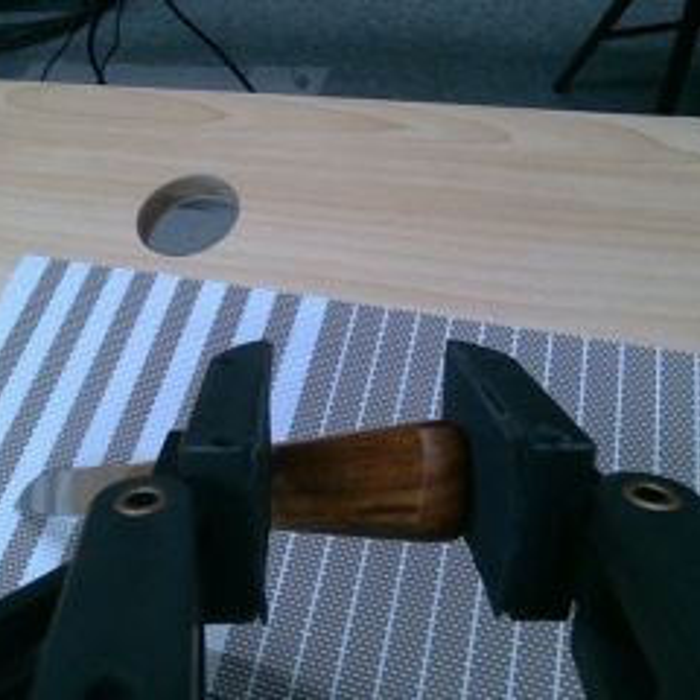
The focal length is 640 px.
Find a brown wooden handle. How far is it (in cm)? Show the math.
Position in the image: (366, 482)
Endpoints: (371, 430), (371, 535)
Apparent size = 535 - 430 = 105 px
Real size ≈ 1.6 cm
Distance = focal length · real size / apparent size = 640 · 1.6 / 105 = 9.8 cm
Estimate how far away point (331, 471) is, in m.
0.10
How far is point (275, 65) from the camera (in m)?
1.36
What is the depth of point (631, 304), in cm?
24.5
